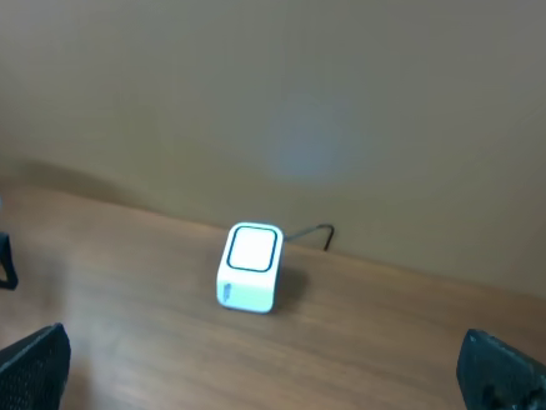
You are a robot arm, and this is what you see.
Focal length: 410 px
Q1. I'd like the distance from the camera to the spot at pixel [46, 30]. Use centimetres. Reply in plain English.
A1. Seen from the camera, the spot at pixel [46, 30] lies at a depth of 72.3 centimetres.

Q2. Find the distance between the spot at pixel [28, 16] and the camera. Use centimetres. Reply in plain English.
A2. The distance between the lens and the spot at pixel [28, 16] is 72.2 centimetres.

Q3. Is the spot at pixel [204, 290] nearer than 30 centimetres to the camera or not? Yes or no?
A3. No.

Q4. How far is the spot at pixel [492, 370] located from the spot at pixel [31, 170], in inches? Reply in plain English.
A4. Taking depth into account, the spot at pixel [492, 370] and the spot at pixel [31, 170] are 42.1 inches apart.

